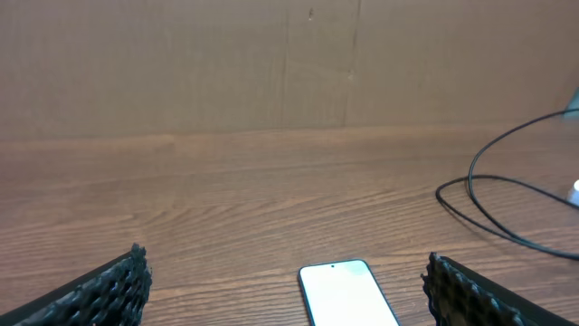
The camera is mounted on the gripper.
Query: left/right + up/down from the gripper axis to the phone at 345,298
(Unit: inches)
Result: right by 2.0 in, then down by 6.4 in
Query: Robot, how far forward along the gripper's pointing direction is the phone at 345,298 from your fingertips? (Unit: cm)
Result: roughly 12.0 cm
